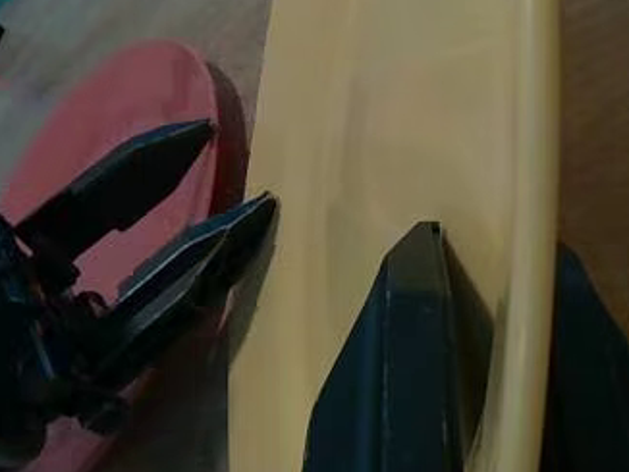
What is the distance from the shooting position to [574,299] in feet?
0.243

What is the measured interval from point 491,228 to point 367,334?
22mm

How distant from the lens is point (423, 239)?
92mm

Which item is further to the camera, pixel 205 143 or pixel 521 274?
pixel 205 143

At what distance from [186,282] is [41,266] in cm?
5.6

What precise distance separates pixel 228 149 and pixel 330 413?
21.2 cm

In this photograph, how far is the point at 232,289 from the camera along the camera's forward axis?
0.219 metres

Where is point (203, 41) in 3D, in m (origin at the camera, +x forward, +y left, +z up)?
(0.365, 0.051, 0.091)

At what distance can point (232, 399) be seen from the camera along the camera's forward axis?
19.6 centimetres

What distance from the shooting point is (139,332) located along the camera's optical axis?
0.222 meters

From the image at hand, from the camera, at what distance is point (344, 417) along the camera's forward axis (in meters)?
0.074

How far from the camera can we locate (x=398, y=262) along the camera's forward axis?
8.8cm

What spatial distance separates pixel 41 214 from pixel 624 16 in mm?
183

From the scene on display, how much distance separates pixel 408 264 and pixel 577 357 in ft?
0.074

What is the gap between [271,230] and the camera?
0.663 feet

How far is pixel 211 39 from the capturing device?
0.357 metres

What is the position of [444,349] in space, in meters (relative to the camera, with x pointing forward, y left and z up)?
(0.075, -0.012, -0.011)

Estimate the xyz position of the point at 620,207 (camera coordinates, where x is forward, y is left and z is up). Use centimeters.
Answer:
(14.0, -5.6, 0.5)

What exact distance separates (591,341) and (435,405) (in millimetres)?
15
